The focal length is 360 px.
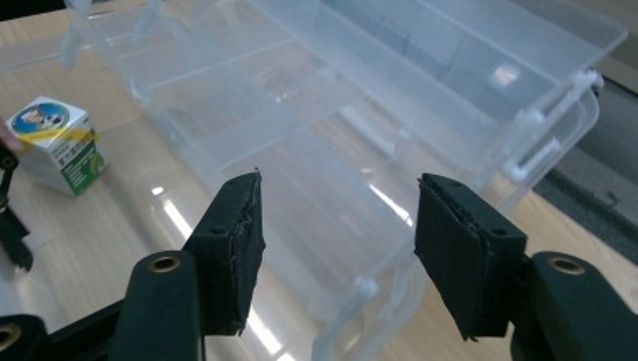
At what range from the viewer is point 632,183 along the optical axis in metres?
1.361

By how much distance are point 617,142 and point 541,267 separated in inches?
71.85

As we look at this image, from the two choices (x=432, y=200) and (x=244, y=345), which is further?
(x=244, y=345)

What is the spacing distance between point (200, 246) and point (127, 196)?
27.7 centimetres

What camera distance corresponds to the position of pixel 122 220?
0.961 ft

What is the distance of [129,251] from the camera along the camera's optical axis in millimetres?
278

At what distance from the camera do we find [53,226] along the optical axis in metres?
0.280

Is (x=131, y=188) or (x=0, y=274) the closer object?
(x=0, y=274)

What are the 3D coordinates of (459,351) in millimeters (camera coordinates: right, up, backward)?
(106, -130, -274)

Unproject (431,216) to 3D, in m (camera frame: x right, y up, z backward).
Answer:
(0.029, -0.009, -0.092)

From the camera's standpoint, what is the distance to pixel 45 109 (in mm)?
271

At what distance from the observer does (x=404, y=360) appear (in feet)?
0.865

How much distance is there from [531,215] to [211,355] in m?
0.330

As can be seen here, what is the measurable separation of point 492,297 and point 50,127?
311 mm

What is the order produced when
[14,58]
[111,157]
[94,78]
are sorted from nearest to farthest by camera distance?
[14,58] < [111,157] < [94,78]

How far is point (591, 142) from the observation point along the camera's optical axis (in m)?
1.452

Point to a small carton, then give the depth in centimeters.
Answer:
[58, 144], 26.0 centimeters

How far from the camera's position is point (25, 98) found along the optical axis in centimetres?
35.8
